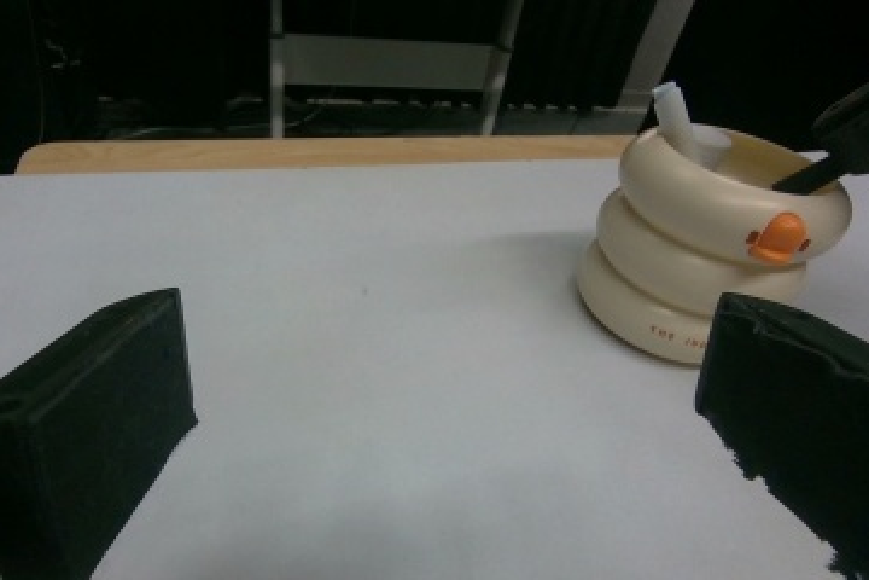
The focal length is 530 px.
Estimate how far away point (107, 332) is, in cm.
7.2
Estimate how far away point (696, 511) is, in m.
0.209
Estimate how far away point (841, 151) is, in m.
0.226
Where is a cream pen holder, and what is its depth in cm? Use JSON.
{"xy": [703, 235], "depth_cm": 23.0}
